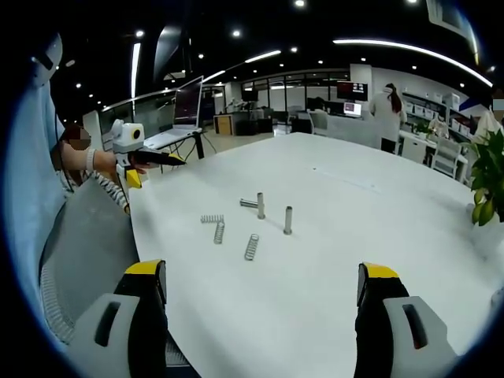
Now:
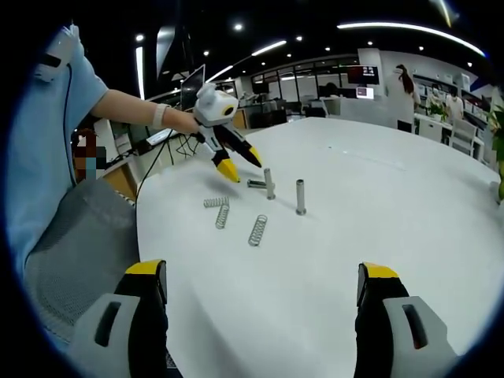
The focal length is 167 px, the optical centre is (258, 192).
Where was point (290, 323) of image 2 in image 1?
[281, 321]
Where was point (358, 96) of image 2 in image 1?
[345, 111]
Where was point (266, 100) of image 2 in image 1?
[254, 108]
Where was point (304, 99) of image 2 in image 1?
[291, 109]
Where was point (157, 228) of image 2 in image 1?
[155, 239]
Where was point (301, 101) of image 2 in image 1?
[288, 112]
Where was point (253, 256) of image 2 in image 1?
[247, 270]
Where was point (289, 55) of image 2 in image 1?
[281, 65]
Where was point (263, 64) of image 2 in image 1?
[255, 71]
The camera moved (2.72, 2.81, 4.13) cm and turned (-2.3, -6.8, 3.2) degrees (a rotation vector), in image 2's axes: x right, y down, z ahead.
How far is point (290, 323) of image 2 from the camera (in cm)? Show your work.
In image 1: (281, 321)
Lens distortion: too large to triangulate
Depth by eye ≈ 12.5 cm
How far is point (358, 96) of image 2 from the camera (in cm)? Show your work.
In image 1: (345, 111)
Lens distortion: too large to triangulate
Depth by eye ≈ 241.2 cm
